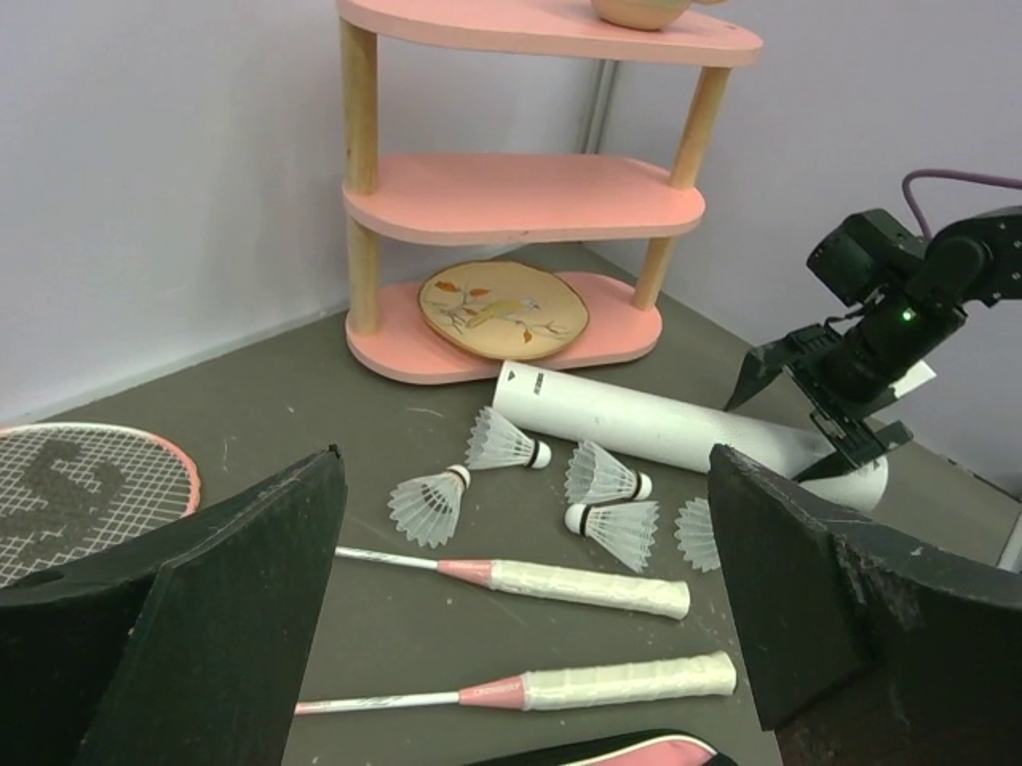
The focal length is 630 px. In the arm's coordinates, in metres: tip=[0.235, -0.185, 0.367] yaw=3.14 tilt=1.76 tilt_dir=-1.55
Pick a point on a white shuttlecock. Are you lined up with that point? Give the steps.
White shuttlecock: at (423, 503)
Where the gripper would land, going straight down: below the picture
Error right in the picture ~ -0.050 m
Error up in the picture ~ 0.243 m
Picture right, in the arm's axes = (cos(yaw), sin(yaw)) = (cos(3.14), sin(3.14)) = (-1.000, 0.002)
Picture up, in the arm's axes = (-sin(yaw), cos(yaw)) = (-0.002, -1.000)
Move = error right * picture right + error up * picture up = -0.050 * (-1.000, 0.002) + 0.243 * (-0.002, -1.000) = (0.050, -0.243) m
Goal = tip + move = (0.235, -0.185) + (0.050, -0.243) = (0.285, -0.428) m
Distance to move = sqrt(0.050**2 + (-0.243)**2) = 0.248 m
Lined up (within 0.02 m)? 0.248 >= 0.02, so no
